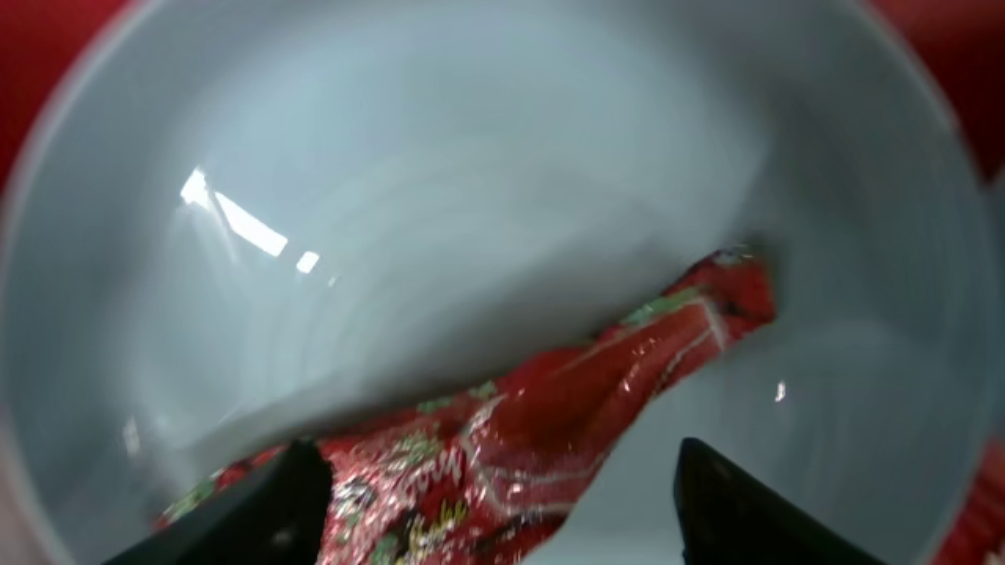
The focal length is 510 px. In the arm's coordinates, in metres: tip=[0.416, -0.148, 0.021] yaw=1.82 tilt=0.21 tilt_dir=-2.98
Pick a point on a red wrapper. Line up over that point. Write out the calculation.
Red wrapper: pixel (465, 471)
Spot straight below the gripper: (498, 440)
Error right in the picture ≈ -0.007 m
Error up in the picture ≈ -0.007 m
Picture right, in the arm's axes = (cos(yaw), sin(yaw)) = (cos(1.82), sin(1.82)) = (-0.247, 0.969)
Picture up, in the arm's axes = (-sin(yaw), cos(yaw)) = (-0.969, -0.247)
Move = error right * picture right + error up * picture up = -0.007 * (-0.247, 0.969) + (-0.007) * (-0.969, -0.247) = (0.009, -0.005) m
Target = tip + move = (0.416, -0.148) + (0.009, -0.005) = (0.425, -0.153) m
Distance to move = sqrt(0.009^2 + (-0.005)^2) = 0.010 m
Lined up to begin with (within 0.02 m)? 0.010 < 0.02, so yes
